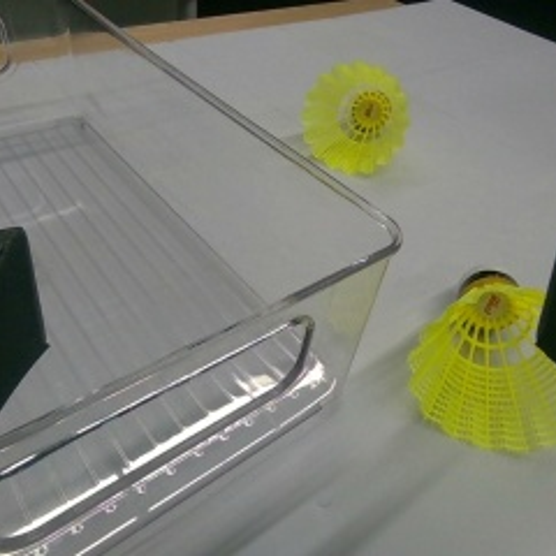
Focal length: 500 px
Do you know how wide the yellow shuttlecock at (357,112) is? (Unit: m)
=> 0.061 m
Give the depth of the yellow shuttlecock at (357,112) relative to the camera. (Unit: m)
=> 0.310 m
